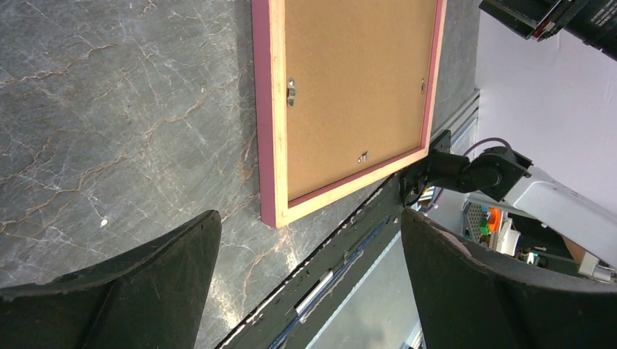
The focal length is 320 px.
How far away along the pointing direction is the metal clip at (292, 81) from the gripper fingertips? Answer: ~15.3 cm
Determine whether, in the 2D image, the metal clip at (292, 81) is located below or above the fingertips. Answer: above
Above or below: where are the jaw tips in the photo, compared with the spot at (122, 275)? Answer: above
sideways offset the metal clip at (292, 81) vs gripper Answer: left 1.5 cm
